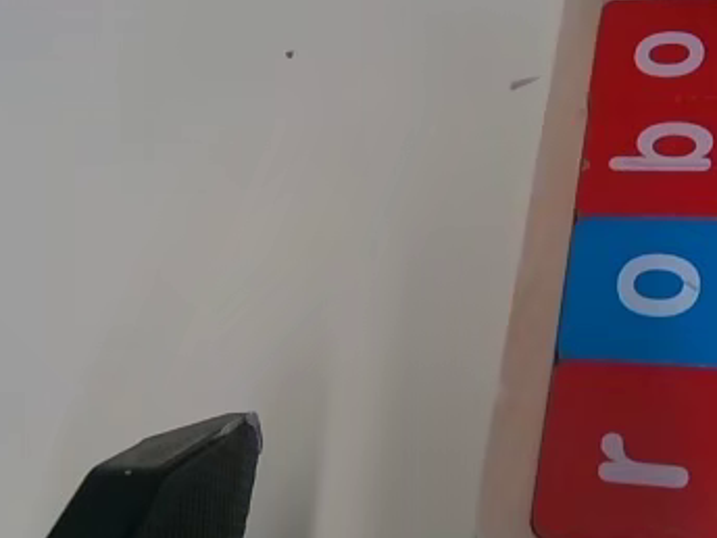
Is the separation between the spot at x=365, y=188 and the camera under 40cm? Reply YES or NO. YES
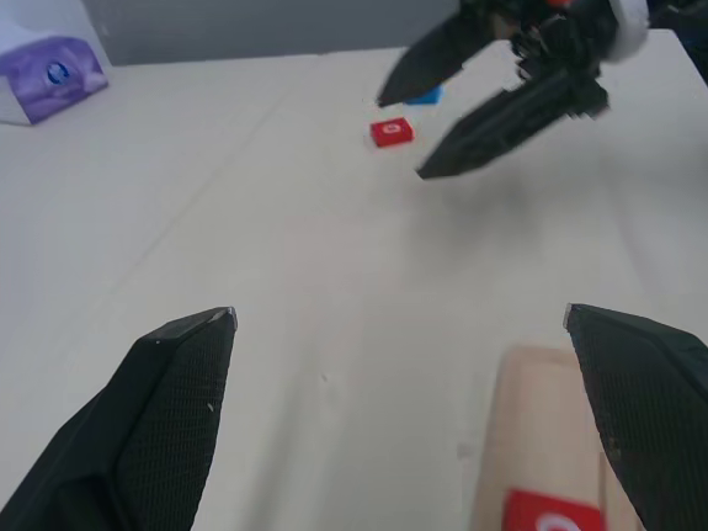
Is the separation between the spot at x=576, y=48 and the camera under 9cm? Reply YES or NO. NO
